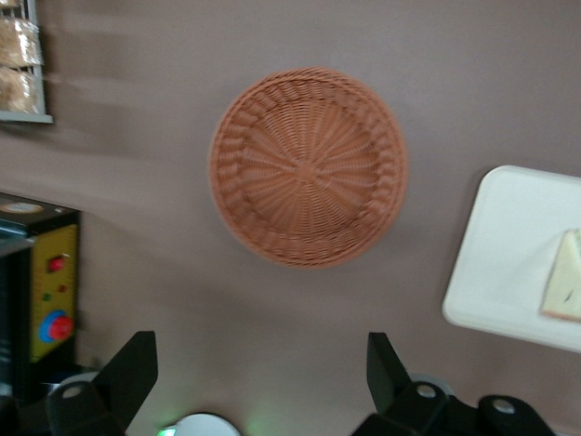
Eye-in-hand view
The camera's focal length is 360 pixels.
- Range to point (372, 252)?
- Around 59.7 cm.
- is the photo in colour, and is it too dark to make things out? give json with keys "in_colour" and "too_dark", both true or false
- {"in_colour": true, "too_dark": false}
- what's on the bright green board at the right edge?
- the board is actually white, and there's a pale, wedge-like item on it.
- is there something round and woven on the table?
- yes, there is
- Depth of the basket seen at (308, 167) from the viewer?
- Around 56.9 cm.
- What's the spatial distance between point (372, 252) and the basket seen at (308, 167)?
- Around 17.6 cm.
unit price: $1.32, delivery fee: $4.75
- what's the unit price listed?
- $1.32
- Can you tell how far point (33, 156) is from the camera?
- Around 64.8 cm.
